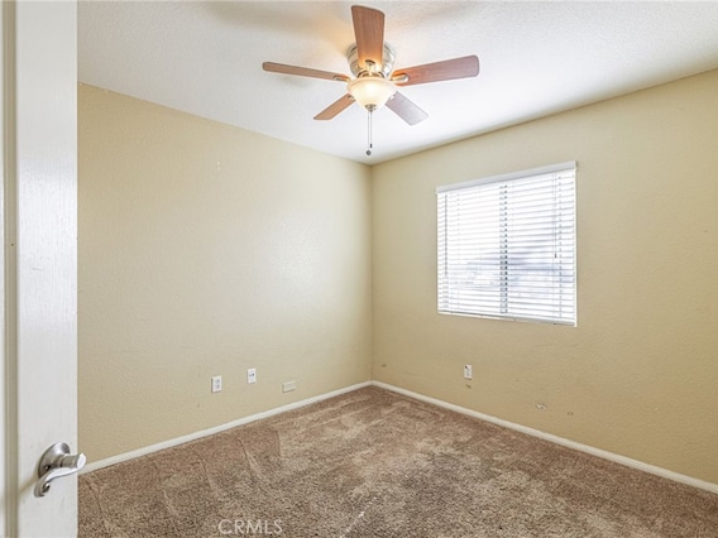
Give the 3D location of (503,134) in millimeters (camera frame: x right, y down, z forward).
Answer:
(1163, -1079, 2933)

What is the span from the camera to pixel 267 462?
7.89 ft

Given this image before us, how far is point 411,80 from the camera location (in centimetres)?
179

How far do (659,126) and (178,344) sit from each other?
137 inches

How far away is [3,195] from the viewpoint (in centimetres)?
57

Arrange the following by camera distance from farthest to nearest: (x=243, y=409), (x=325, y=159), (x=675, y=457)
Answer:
(x=325, y=159), (x=243, y=409), (x=675, y=457)

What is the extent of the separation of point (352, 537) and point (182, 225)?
224cm

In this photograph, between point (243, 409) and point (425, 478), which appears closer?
point (425, 478)

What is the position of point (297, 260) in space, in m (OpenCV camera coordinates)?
(-0.56, -0.08, 3.42)

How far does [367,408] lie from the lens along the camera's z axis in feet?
10.9

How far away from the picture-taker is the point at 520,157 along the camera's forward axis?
2827 millimetres

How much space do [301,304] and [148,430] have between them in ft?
4.80

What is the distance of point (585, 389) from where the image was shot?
251 centimetres

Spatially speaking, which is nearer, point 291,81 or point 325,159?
point 291,81

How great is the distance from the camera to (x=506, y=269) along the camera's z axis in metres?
2.93

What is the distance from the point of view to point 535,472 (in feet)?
7.34

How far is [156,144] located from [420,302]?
98.5 inches

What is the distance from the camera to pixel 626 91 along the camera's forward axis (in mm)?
2280

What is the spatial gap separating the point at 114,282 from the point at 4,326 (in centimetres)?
214

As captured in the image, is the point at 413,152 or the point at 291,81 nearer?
the point at 291,81

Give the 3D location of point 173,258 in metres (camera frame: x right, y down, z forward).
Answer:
(-1.32, -0.08, 2.71)

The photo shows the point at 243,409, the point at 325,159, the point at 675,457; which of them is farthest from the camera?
the point at 325,159

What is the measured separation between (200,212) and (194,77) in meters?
0.95
